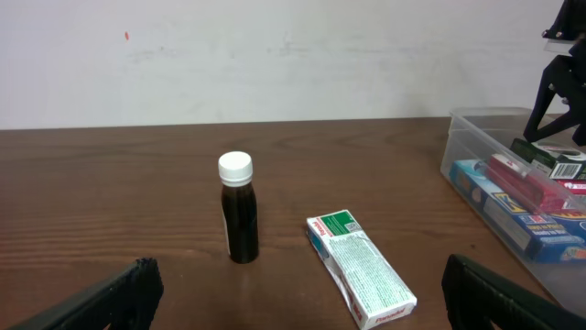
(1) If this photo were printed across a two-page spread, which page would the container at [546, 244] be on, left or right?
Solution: Right
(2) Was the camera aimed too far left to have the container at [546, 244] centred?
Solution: Yes
